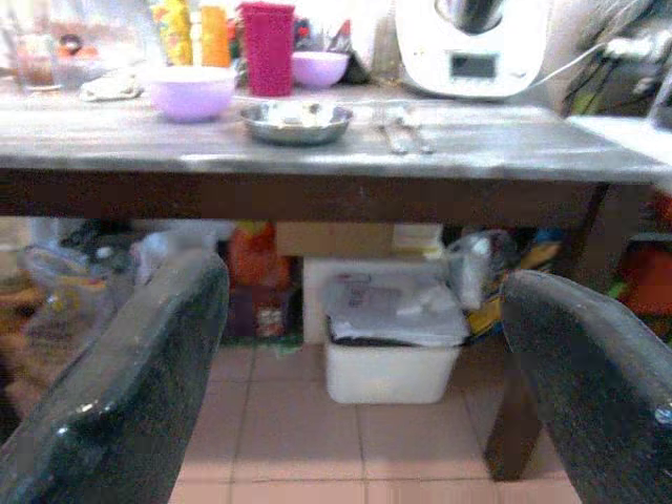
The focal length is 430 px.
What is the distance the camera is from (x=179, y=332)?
2.80 inches

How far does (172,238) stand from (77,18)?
1.688 feet

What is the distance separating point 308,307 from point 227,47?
0.618 metres

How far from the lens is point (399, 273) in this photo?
1052 mm

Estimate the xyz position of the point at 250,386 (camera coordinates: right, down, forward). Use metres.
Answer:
(-0.213, 0.334, 1.038)

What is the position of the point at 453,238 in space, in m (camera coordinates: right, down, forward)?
(0.299, -0.028, 1.116)

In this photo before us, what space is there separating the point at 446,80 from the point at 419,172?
413 millimetres

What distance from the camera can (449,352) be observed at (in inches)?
35.86

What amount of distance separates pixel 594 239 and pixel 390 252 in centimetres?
54.1

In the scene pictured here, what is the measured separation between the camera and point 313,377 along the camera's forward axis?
3.518 ft

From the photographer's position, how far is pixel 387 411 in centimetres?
100.5

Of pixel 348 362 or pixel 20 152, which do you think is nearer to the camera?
pixel 20 152

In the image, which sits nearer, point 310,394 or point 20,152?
point 20,152

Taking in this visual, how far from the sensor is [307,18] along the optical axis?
37.13 inches

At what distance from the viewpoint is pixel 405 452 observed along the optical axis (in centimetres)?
92.2

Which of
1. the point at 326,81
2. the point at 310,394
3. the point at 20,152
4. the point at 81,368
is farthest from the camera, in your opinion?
the point at 310,394

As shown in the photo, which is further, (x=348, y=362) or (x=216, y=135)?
(x=348, y=362)

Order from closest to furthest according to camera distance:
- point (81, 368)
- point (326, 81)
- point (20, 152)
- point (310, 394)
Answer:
point (81, 368) < point (20, 152) < point (326, 81) < point (310, 394)

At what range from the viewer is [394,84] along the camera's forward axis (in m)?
0.956

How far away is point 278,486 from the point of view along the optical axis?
0.855 metres

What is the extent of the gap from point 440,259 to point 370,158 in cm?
61.3

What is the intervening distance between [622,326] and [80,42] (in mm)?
1119

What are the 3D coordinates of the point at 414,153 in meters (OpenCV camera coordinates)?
(0.094, -0.118, 0.530)
